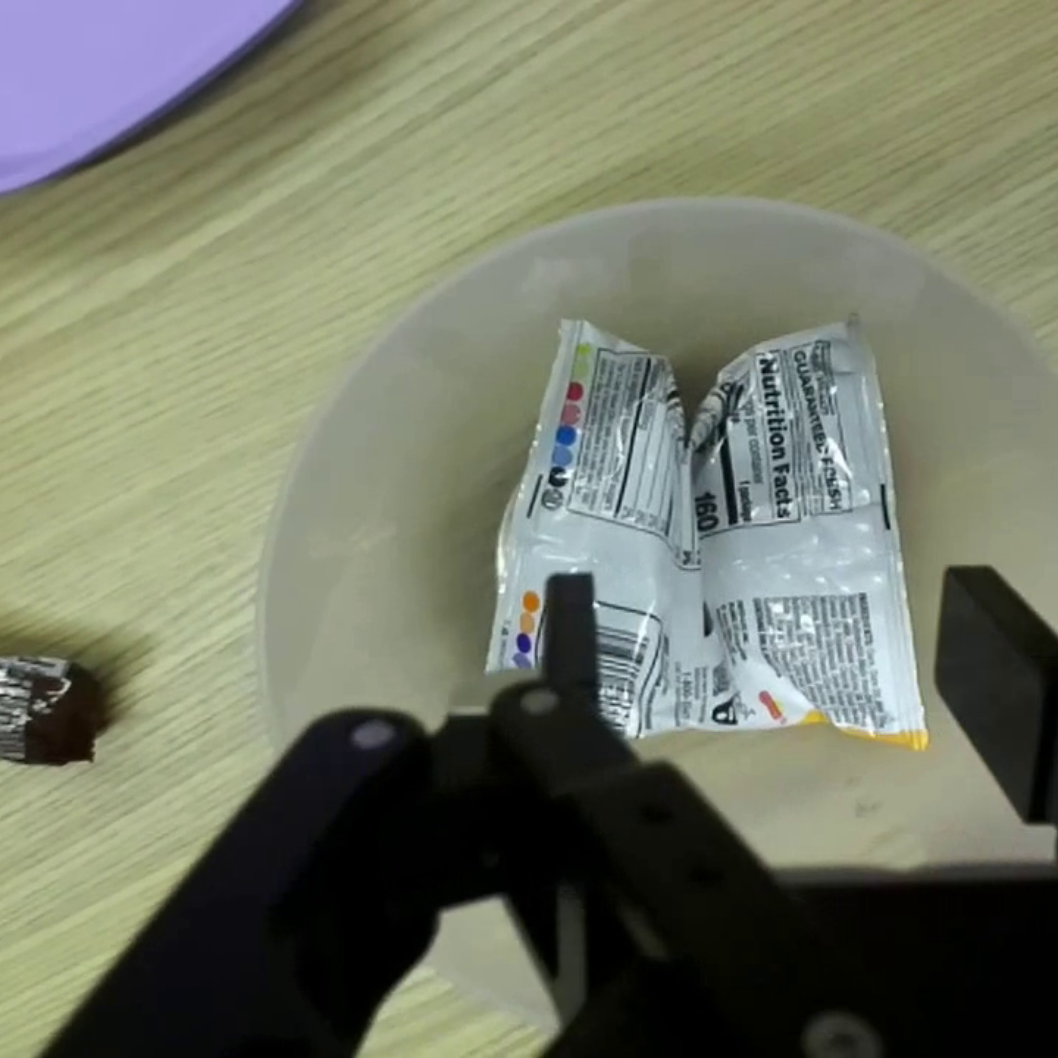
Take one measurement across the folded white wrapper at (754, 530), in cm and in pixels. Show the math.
Real span ≈ 10.7 cm
Edges: (505, 521), (898, 536)
Span in the image = √((898 - 505)² + (536 - 521)²) = 393 px
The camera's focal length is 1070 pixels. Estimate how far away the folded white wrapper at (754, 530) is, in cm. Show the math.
Distance from the camera = focal length × real span / span in the image = 1070 × 10.7 / 393 = 29.1 cm
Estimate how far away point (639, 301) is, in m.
0.27
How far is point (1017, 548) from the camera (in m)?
0.27
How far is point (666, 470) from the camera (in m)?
0.29
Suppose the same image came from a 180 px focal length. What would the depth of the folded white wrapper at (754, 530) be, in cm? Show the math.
Distance from the camera = focal length × real span / span in the image = 180 × 10.7 / 393 = 4.9 cm
